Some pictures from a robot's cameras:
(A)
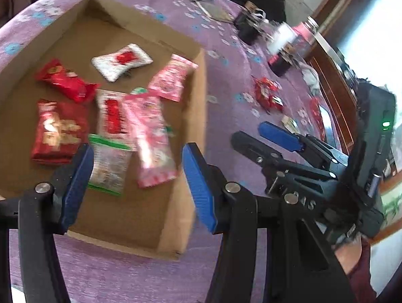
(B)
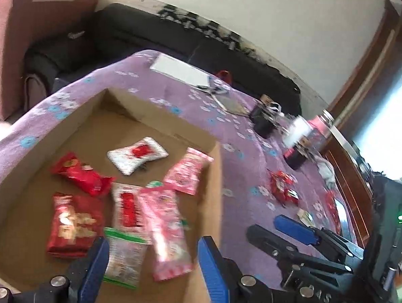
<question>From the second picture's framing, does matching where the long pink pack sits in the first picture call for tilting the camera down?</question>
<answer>yes</answer>
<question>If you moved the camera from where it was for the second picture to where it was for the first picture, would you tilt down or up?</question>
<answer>down</answer>
